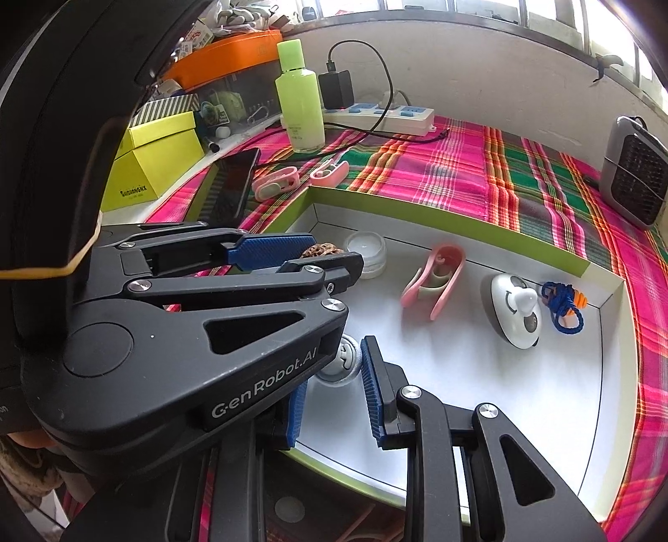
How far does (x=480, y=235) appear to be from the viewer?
0.135 meters

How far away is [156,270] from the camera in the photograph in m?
0.093

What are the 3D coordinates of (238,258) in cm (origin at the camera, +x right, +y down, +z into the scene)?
(-4.6, -1.0, 12.0)

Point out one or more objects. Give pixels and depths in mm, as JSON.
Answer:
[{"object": "yellow box", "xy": [158, 163], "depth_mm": 308}, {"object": "small white smiley toy", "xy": [342, 362], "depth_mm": 109}]

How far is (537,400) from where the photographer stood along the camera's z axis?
0.303ft

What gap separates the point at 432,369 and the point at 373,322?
0.043 metres

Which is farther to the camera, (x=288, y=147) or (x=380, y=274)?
(x=288, y=147)

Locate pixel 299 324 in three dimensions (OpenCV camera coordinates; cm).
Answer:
(-0.8, 1.1, 6.4)

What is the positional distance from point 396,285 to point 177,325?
0.129 m

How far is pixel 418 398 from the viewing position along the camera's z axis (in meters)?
0.072

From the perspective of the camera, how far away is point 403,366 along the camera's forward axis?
12.3 cm

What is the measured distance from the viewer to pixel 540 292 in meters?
0.127

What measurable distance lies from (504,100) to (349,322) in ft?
1.656

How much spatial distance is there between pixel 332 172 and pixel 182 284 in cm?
19.2

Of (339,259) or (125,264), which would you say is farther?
(339,259)

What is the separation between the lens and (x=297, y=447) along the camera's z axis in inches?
4.11

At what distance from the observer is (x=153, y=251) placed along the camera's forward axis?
0.291ft

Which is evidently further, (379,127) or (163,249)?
(379,127)
